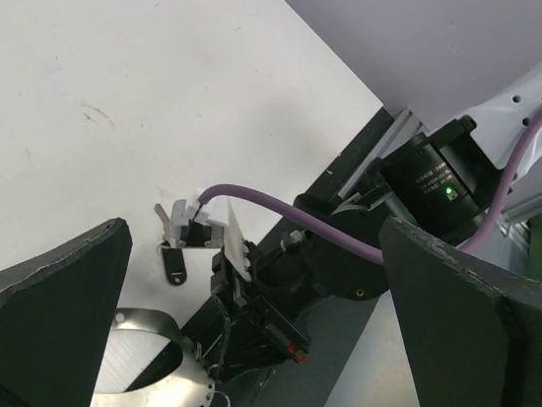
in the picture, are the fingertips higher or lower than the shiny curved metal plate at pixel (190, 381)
higher

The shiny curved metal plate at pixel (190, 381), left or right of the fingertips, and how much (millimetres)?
left 63 mm

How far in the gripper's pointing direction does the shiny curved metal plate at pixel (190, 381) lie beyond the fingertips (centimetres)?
2.1 cm

